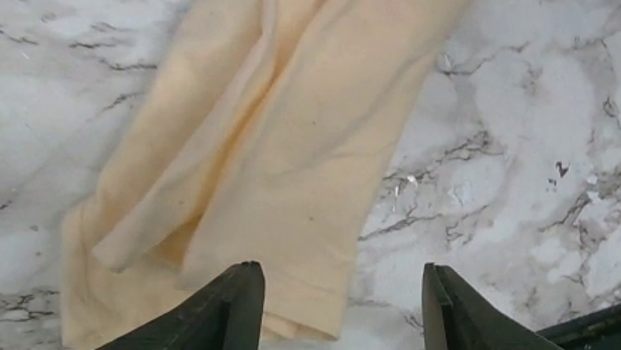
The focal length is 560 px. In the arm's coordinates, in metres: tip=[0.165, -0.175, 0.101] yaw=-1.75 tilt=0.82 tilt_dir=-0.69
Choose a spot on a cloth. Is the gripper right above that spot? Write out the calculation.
Cloth: pixel (253, 153)
Going straight down, the gripper lands at: (260, 224)
Gap right in the image ~ -0.002 m
Gap up in the image ~ 0.028 m
Image right, in the arm's axes = (cos(yaw), sin(yaw)) = (cos(-1.75), sin(-1.75)) = (-0.178, -0.984)
Image up, in the arm's axes = (-sin(yaw), cos(yaw)) = (0.984, -0.178)
Move = gap right * image right + gap up * image up = -0.002 * (-0.178, -0.984) + 0.028 * (0.984, -0.178) = (0.028, -0.003) m
Goal = tip + move = (0.165, -0.175) + (0.028, -0.003) = (0.193, -0.178) m
Distance to move = sqrt(0.028**2 + (-0.003)**2) = 0.028 m
Lined up (within 0.02 m)? 0.028 >= 0.02, so no
